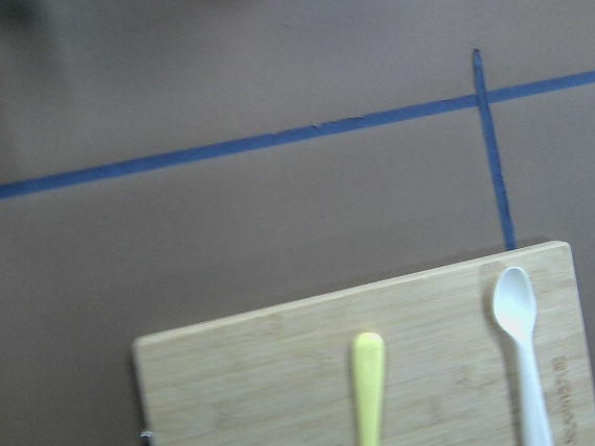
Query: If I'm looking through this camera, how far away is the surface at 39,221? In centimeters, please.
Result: 33.8 centimeters
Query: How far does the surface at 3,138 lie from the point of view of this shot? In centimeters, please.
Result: 33.4 centimeters
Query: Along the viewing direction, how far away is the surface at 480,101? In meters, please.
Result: 0.378 meters
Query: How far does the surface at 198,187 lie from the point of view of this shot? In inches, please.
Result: 13.9 inches
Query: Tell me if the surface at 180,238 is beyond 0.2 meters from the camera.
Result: Yes
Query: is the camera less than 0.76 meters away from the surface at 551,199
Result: Yes
